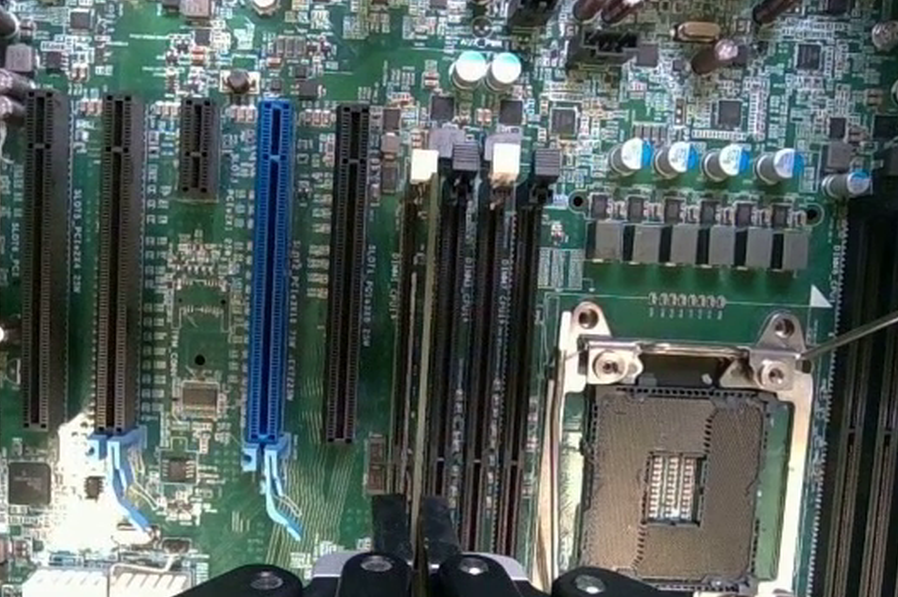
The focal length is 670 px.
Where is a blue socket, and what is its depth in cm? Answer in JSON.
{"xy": [268, 270], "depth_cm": 17.9}
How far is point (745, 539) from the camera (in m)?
0.191
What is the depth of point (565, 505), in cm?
19.0
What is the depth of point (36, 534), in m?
0.189
